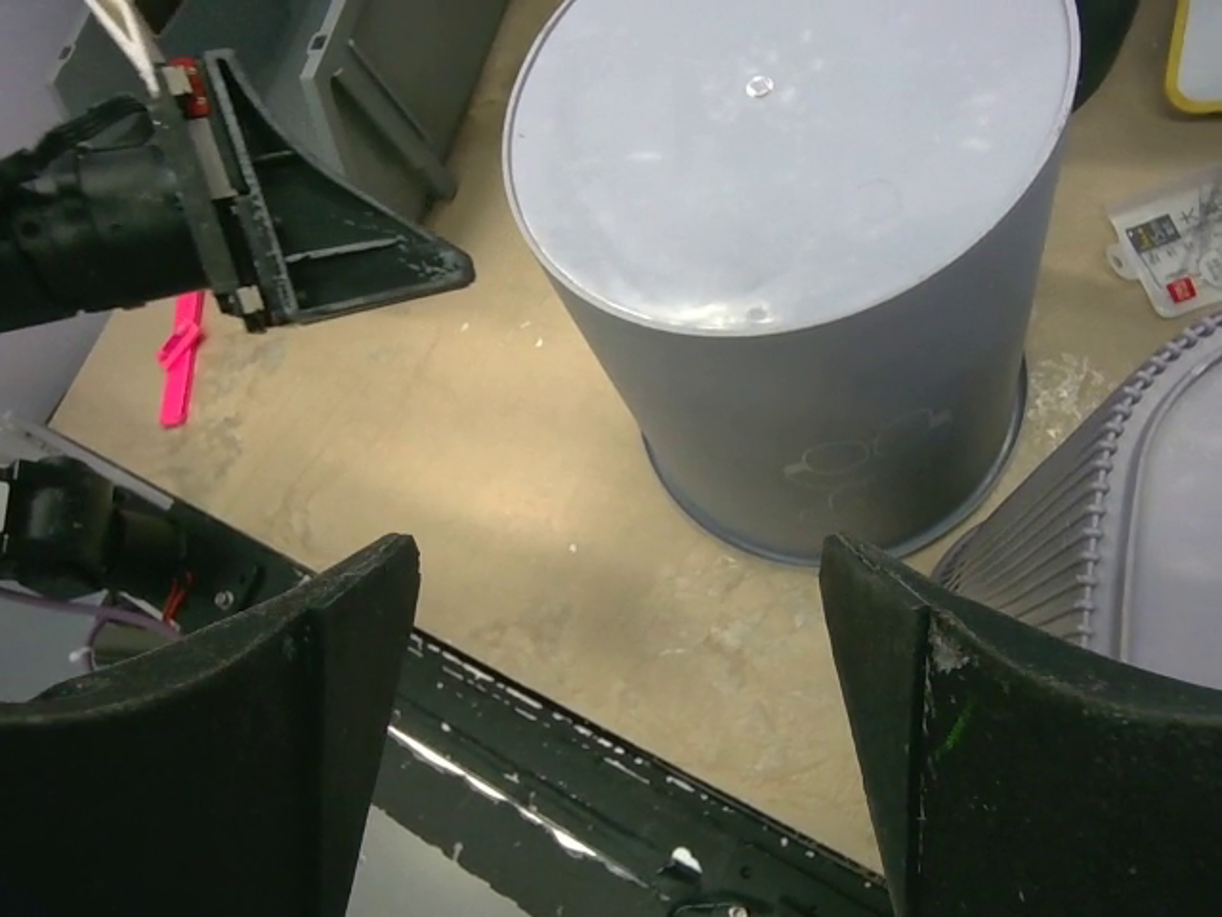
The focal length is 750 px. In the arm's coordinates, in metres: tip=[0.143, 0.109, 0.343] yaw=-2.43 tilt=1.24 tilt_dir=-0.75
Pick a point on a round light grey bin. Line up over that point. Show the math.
Round light grey bin: pixel (783, 201)
Spot straight below the gripper: (801, 667)
Gap right in the image ~ 0.034 m (measured in the arm's xy plane; from this camera angle, the point appears left of the landing spot)
Gap up in the image ~ 0.122 m
Image right, in the arm's axes = (cos(yaw), sin(yaw)) = (cos(-2.43), sin(-2.43)) = (-0.757, -0.653)
Image up, in the arm's axes = (-sin(yaw), cos(yaw)) = (0.653, -0.757)
Move = gap right * image right + gap up * image up = 0.034 * (-0.757, -0.653) + 0.122 * (0.653, -0.757) = (0.054, -0.115) m
New position = tip + move = (0.143, 0.109) + (0.054, -0.115) = (0.197, -0.006) m
Distance to move = sqrt(0.054**2 + (-0.115)**2) = 0.127 m
Lined up to begin with (within 0.02 m)? 0.127 >= 0.02, so no
